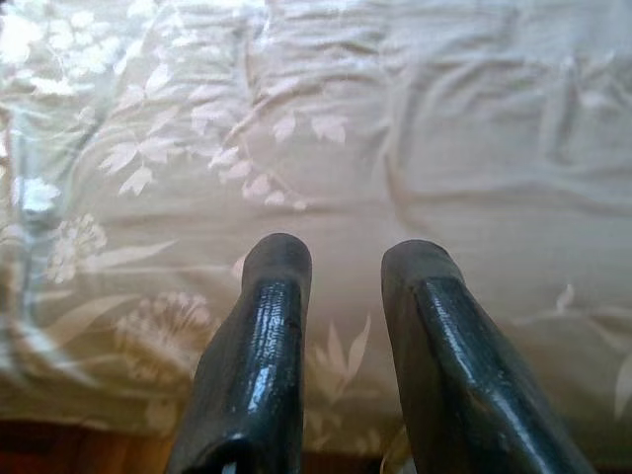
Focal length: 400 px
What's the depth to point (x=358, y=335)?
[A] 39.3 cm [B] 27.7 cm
B
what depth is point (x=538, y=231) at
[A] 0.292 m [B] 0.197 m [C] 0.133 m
A
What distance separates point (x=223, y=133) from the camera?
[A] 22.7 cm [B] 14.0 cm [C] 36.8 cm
C
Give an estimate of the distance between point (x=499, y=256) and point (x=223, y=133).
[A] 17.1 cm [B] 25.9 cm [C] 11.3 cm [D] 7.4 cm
B
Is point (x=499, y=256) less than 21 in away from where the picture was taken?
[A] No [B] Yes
B
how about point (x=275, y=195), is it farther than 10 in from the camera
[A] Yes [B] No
A
